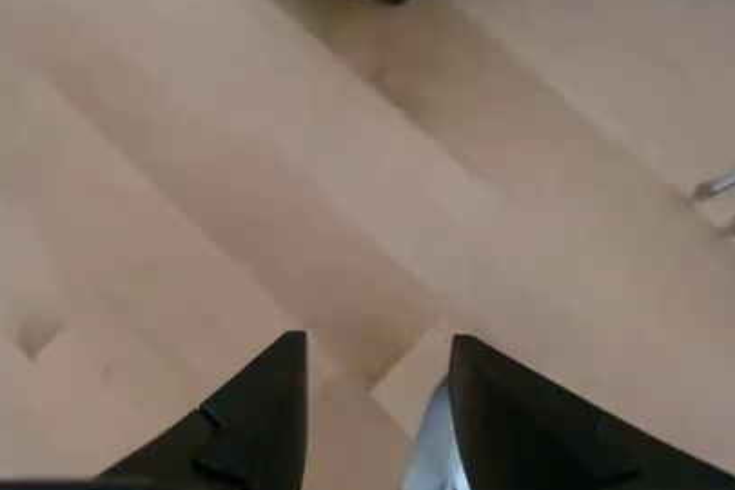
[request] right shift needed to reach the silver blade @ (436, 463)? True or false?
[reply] True
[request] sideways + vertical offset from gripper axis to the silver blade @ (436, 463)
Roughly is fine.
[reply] 3 cm to the right and 10 cm down
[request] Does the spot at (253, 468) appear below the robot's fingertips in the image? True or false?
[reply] True
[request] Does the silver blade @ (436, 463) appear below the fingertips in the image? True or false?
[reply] True
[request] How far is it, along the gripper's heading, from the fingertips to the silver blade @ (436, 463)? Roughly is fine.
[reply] About 9 cm
